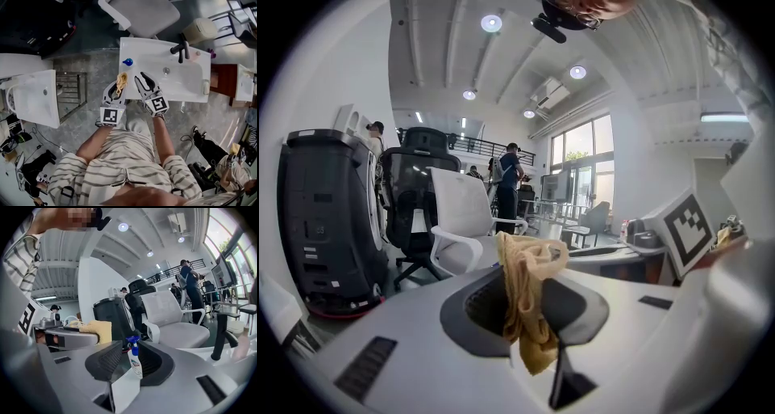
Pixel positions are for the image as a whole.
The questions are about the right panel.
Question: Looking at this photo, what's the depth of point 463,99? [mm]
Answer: 4328 mm

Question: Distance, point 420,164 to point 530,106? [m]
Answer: 6.18 m

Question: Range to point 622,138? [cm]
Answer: 277 cm

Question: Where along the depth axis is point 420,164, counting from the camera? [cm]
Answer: 59 cm

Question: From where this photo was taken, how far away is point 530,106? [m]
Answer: 4.76 m

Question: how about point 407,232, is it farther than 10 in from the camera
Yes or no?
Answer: Yes

